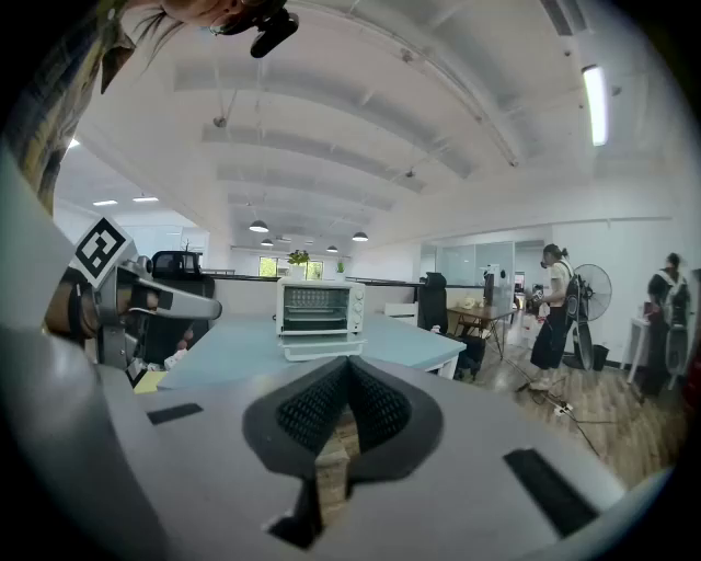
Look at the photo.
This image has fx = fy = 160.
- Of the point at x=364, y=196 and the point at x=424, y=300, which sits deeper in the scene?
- The point at x=364, y=196.
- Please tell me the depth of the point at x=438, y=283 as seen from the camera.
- About 1.59 metres.
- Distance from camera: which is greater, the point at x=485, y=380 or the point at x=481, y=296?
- The point at x=481, y=296.
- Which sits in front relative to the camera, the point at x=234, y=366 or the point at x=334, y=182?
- The point at x=234, y=366.
